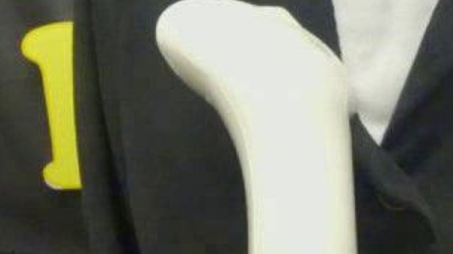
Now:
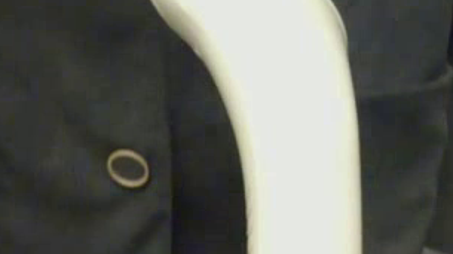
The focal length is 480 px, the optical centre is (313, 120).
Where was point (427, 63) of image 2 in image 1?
out of view
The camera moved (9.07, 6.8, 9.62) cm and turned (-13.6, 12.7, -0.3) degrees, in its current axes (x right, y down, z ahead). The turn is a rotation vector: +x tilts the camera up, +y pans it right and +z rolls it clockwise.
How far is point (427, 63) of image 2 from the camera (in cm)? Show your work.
Match in image 1: out of view, so can't triangulate
Estimated depth ≈ 27.2 cm
